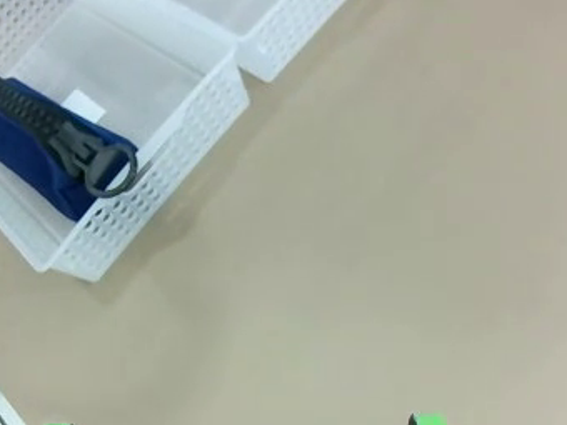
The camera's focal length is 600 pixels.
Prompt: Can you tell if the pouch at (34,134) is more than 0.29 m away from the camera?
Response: yes

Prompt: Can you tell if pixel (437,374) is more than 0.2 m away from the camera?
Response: yes

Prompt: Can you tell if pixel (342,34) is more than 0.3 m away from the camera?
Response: yes

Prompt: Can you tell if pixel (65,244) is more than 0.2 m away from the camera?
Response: yes

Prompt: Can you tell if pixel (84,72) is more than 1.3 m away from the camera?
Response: no

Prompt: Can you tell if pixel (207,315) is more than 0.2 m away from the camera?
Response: yes

